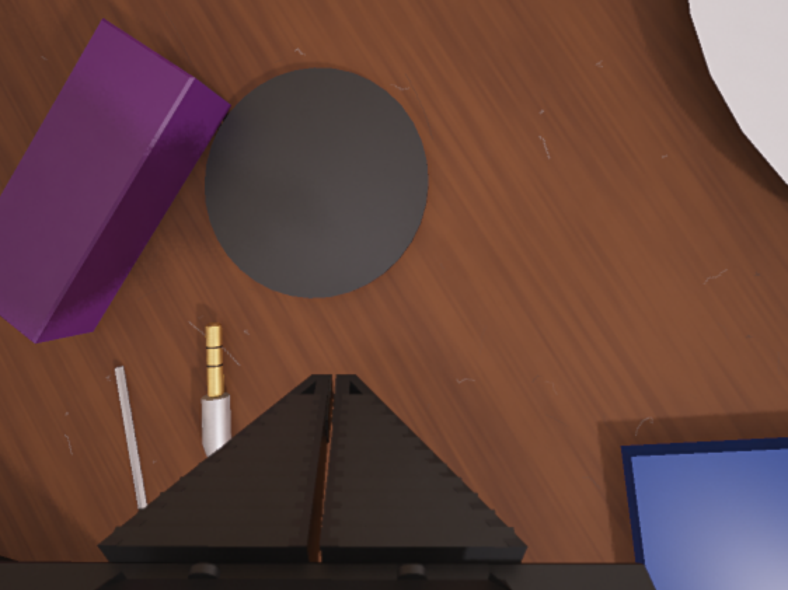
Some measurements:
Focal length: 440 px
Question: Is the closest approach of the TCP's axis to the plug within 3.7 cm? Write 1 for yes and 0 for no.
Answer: 0

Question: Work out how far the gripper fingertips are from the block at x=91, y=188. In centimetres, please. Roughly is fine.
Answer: roughly 12 cm

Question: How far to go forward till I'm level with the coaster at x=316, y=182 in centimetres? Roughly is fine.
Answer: The coaster is 8 cm ahead.

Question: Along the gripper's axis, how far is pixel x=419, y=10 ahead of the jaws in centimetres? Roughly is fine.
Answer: Pixel x=419, y=10: 12 cm.

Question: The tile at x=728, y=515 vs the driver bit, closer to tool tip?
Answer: The answer is the driver bit.

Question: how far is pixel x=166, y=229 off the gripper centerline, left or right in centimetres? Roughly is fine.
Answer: Should be 8 cm to the left.

